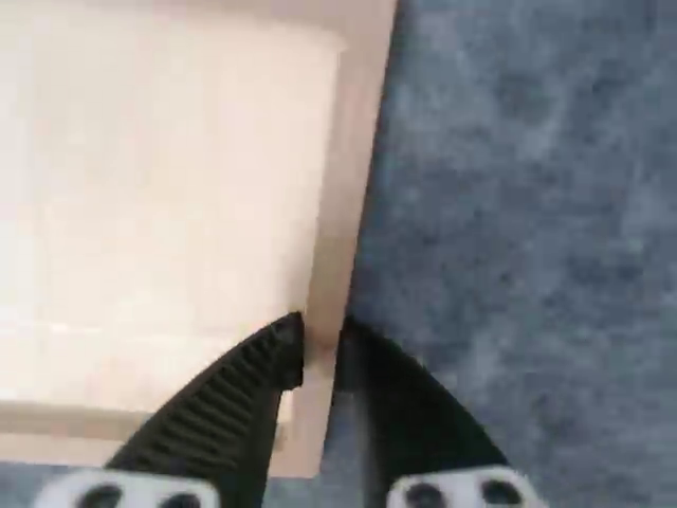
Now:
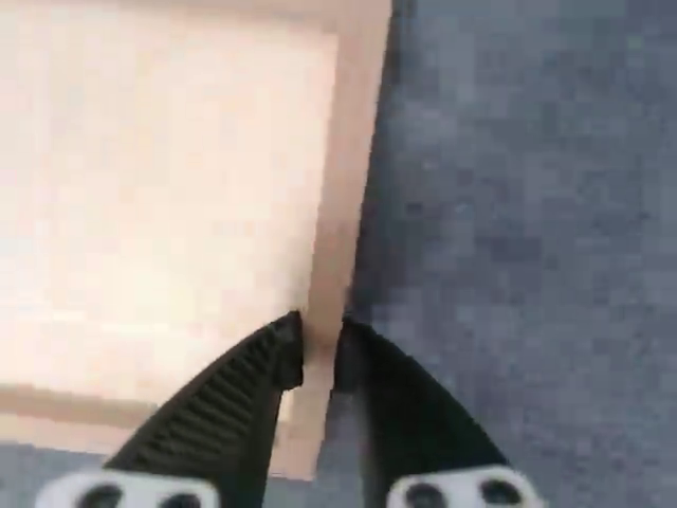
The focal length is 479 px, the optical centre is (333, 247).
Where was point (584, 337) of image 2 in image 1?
[670, 364]
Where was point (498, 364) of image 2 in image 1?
[580, 392]
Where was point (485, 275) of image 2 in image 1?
[571, 302]
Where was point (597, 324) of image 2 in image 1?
out of view
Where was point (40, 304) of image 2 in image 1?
[113, 328]
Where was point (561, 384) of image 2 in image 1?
[642, 412]
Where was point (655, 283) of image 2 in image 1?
out of view
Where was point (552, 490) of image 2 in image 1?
out of view
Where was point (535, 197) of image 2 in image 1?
[630, 222]
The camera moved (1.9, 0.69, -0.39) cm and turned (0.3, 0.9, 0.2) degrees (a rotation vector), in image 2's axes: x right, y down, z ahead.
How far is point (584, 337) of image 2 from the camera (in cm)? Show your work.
Same point in image 1: (670, 364)
Lens distortion: small
With the camera's turn undone = (670, 364) rotated by (-0.3, -0.9, -0.2) degrees = (660, 364)
Shift in x = 660 - 584 = 76 px
Pixels from centre = 660 - 333 = 327 px
Depth = (focal length · move right - pixels from centre · move ahead) / shift = (479 · 1.9 - 327 · (-0.39)) / 76 = (910.1 - (-127.53)) / 76 = 1037.63 / 76 = 13.7 cm
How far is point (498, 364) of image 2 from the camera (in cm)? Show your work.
Same point in image 1: (580, 392)
Lens distortion: small
With the camera's turn undone = (580, 392) rotated by (-0.3, -0.9, -0.2) degrees = (571, 393)
Shift in x = 571 - 498 = 73 px
Pixels from centre = 571 - 333 = 238 px
Depth = (focal length · move right - pixels from centre · move ahead) / shift = (479 · 1.9 - 238 · (-0.39)) / 73 = (910.1 - (-92.82)) / 73 = 1002.92 / 73 = 13.7 cm
